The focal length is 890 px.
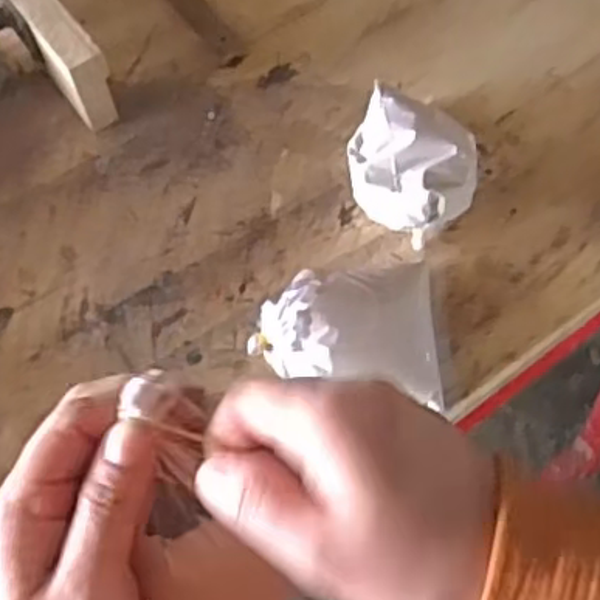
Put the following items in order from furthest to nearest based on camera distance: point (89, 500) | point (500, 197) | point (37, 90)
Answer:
point (37, 90) → point (500, 197) → point (89, 500)

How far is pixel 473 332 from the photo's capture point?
642mm

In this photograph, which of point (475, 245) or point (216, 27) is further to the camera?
point (216, 27)

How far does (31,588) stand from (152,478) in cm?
4.9

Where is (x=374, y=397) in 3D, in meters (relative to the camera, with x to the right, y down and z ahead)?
(0.024, 0.031, 0.287)

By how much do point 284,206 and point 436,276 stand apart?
138 mm

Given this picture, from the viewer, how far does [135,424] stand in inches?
12.43

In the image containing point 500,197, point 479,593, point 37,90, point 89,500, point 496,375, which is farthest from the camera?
point 37,90

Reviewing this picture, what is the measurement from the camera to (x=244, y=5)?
82.5 cm

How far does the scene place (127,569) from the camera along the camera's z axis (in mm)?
315

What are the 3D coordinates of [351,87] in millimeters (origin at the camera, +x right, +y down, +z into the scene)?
(45, -186, 767)

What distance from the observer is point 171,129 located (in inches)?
30.25

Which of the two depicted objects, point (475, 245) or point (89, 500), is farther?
point (475, 245)

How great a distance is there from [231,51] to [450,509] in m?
0.617

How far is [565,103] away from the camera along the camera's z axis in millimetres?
748

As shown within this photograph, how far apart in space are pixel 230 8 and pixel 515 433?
90.4 centimetres

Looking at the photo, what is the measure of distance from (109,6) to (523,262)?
18.33 inches

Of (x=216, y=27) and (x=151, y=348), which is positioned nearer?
(x=151, y=348)

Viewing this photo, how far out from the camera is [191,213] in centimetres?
72.0

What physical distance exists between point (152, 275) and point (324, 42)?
27.5cm

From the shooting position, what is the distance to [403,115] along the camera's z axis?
68.3cm

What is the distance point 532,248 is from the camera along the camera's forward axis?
26.82 inches

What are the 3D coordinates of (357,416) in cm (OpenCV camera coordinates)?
(1.8, 3.5, 27.8)
